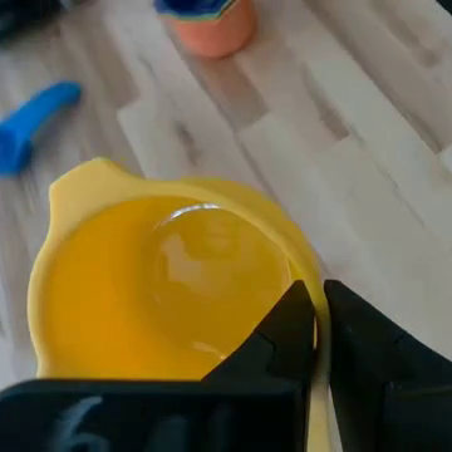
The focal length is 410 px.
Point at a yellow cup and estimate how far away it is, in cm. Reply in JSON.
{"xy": [171, 261], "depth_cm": 13.0}
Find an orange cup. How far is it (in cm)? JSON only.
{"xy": [215, 37], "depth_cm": 37.6}
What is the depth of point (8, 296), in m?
0.372
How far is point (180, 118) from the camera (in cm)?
39.7
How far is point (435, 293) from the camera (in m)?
0.293
